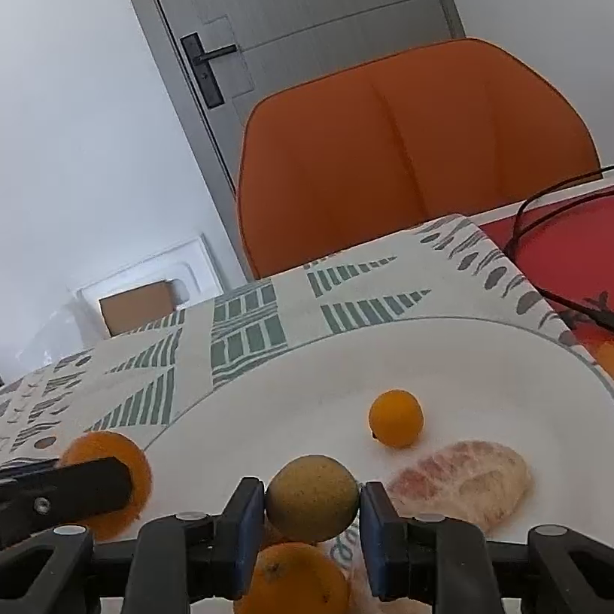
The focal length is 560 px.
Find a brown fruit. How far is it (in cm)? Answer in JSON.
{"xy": [314, 490], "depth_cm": 12.7}
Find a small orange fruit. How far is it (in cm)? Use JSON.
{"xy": [297, 599], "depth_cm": 15.9}
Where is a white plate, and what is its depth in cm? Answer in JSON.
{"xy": [497, 381], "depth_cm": 22.6}
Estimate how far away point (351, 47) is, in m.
1.451
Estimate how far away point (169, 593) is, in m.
0.070
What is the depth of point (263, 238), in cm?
66.9
